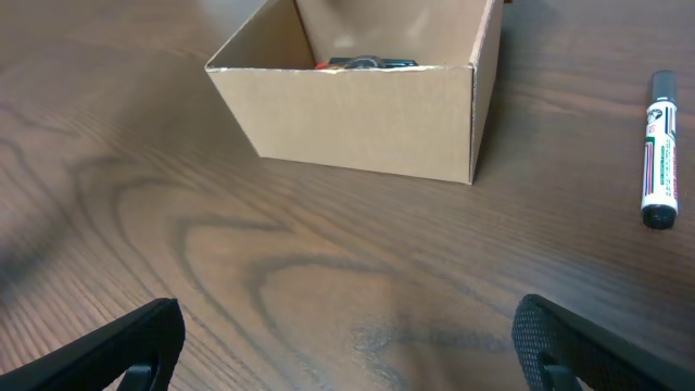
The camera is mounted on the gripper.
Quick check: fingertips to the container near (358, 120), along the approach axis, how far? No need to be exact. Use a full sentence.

Along where the gripper points, the separation between its tips and the container near (358, 120) is 7 in.

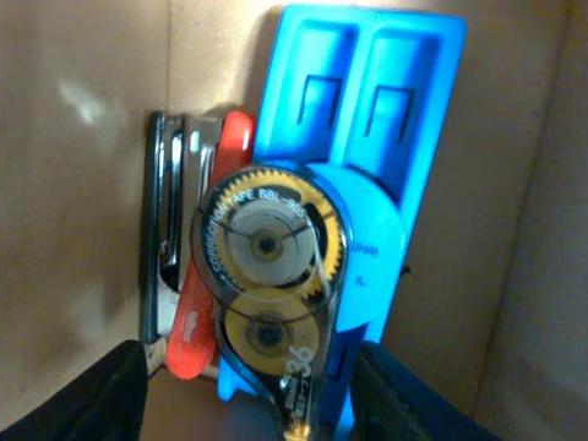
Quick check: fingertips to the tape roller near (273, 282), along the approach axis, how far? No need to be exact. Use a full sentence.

Along where the gripper points, the separation between its tips and the tape roller near (273, 282) is 1 in.

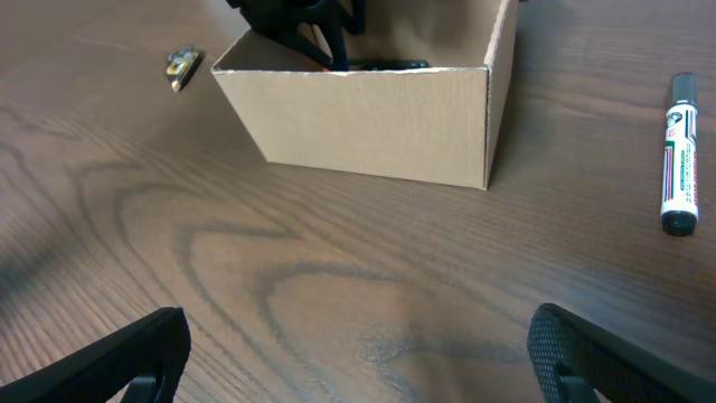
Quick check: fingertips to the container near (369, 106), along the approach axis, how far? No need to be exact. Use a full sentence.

Along where the gripper points, the separation between its tips and the container near (369, 106) is 6 in.

